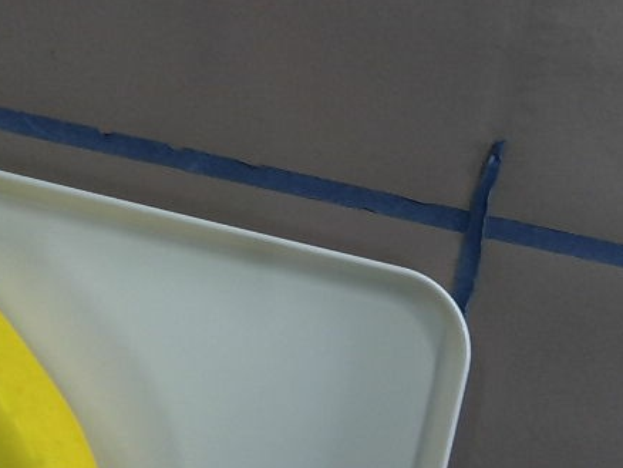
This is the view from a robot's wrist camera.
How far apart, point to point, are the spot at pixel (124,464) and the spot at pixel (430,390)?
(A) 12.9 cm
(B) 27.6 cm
A
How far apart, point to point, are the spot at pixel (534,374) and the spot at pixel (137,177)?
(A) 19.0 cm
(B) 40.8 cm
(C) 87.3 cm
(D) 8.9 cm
A
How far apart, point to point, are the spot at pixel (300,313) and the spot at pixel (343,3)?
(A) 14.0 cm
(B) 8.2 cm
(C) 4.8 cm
A
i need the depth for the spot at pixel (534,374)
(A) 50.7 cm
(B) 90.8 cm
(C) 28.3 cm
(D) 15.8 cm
C
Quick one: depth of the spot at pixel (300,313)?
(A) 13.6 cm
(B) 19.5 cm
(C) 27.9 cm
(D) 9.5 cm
C
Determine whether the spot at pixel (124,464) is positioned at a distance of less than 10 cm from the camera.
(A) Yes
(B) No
B
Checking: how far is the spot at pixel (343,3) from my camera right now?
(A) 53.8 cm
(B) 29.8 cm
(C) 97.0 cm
B
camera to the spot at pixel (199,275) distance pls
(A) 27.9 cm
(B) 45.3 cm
A
